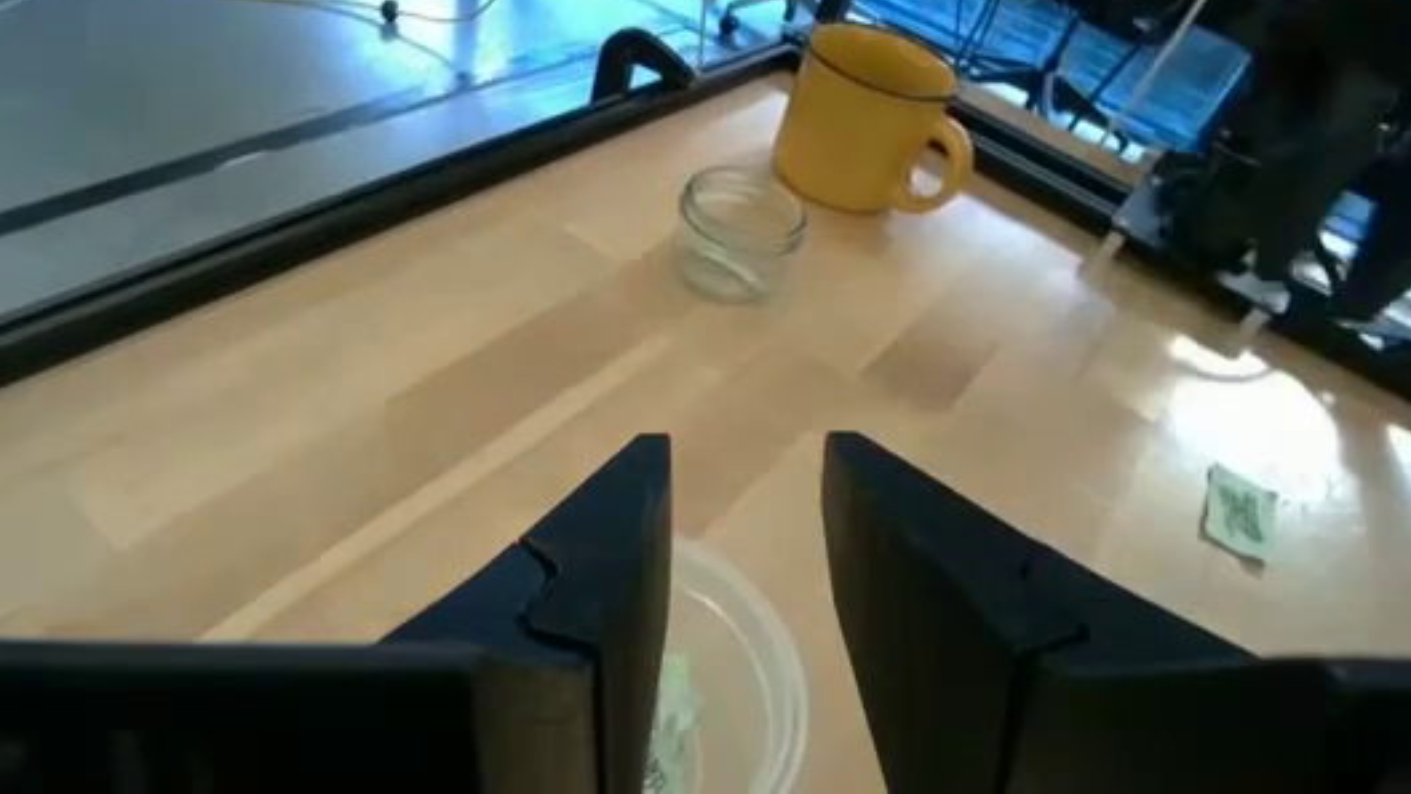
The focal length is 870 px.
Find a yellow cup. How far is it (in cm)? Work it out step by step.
Position in the image: (875, 86)
Edge pixels: (791, 96), (971, 156)
Span in pixels = √((971 - 791)² + (156 - 96)²) = 190 px
Real span ≈ 12.4 cm
Distance = focal length · real span / span in pixels = 870 · 12.4 / 190 = 56.8 cm
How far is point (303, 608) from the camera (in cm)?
30.7
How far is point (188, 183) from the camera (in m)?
1.869
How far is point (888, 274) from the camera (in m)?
0.560
